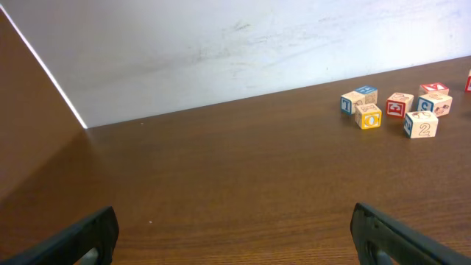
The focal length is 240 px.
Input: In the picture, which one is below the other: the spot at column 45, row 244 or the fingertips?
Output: The spot at column 45, row 244.
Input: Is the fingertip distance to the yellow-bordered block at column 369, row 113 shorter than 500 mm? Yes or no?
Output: Yes.
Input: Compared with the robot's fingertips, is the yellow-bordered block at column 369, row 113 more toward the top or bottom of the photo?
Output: Top.
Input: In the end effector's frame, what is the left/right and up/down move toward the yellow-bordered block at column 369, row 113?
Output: Right 213 mm; down 68 mm.
